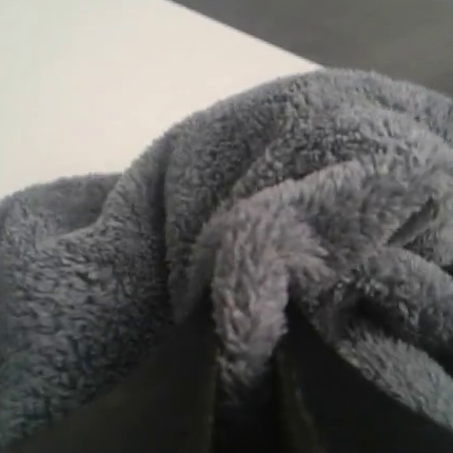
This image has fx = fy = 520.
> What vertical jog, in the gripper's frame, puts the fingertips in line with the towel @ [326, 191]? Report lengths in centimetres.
up: 3.7 cm
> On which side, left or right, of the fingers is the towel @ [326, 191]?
right
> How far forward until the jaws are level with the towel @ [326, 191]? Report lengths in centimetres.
0.8 cm
